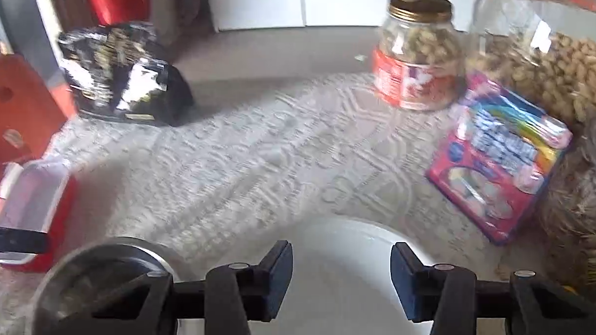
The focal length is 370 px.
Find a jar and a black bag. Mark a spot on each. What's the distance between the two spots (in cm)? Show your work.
Jar: pixel (418, 55), depth ≈ 45.3 cm
Black bag: pixel (118, 77), depth ≈ 45.9 cm
Gap in the image plane ≈ 42.4 cm
Depth gap = 45.9 − 45.3 = 0.6 cm
Distance = √(gap in the image plane² + depth gap²) = √(42.4² + 0.6²) = 42.4 cm
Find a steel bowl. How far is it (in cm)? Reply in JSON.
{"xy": [88, 273], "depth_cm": 28.7}
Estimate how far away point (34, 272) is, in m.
0.319
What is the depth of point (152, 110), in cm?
47.9
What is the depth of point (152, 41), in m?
0.430
